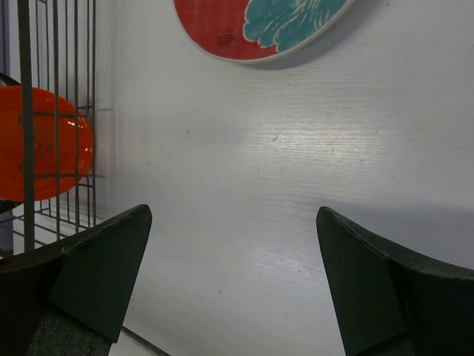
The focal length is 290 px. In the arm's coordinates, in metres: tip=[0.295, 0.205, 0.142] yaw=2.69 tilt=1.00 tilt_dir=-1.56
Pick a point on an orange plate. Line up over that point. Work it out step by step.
Orange plate: at (10, 94)
Spot straight below the gripper: (319, 196)
Error right in the image: about -0.358 m
Error up in the image: about 0.117 m
Image right, in the arm's axes = (cos(yaw), sin(yaw)) = (cos(2.69), sin(2.69)) = (-0.900, 0.436)
Image up, in the arm's axes = (-sin(yaw), cos(yaw)) = (-0.436, -0.900)
Move = error right * image right + error up * image up = -0.358 * (-0.900, 0.436) + 0.117 * (-0.436, -0.900) = (0.271, -0.261) m
Goal = tip + move = (0.295, 0.205) + (0.271, -0.261) = (0.566, -0.056) m
Distance to move = sqrt(0.271^2 + (-0.261)^2) = 0.376 m
Lined up before moving (within 0.02 m)? 0.376 >= 0.02, so no
